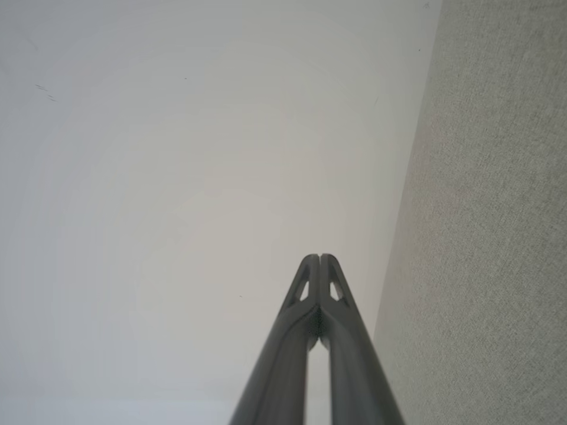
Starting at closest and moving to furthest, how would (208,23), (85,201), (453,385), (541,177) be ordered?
1. (541,177)
2. (453,385)
3. (208,23)
4. (85,201)

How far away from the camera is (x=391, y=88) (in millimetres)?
511

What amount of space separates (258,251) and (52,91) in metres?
0.482

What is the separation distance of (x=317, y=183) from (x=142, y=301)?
521mm

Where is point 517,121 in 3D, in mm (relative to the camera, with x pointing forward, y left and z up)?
(157, -140, 55)

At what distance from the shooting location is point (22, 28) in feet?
1.634

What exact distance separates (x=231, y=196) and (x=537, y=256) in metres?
0.539

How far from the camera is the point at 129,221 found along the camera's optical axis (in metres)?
0.652

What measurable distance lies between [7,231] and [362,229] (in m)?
0.775

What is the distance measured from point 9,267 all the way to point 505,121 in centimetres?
96.3

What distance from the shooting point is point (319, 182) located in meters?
0.599

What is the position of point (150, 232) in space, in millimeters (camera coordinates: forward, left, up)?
(662, 286, -43)

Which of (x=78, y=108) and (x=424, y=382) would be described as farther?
(x=78, y=108)

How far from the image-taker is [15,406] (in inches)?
37.64

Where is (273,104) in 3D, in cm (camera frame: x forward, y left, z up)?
(53.5, 1.7, 19.8)

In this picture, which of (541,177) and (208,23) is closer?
(541,177)

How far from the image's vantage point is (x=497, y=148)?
0.575ft

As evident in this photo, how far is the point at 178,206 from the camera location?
633 millimetres

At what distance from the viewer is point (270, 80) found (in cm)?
51.8

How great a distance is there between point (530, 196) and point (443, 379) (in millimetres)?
190

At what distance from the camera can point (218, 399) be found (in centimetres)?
92.1

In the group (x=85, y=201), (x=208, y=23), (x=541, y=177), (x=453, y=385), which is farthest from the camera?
(x=85, y=201)

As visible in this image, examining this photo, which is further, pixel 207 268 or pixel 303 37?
pixel 207 268
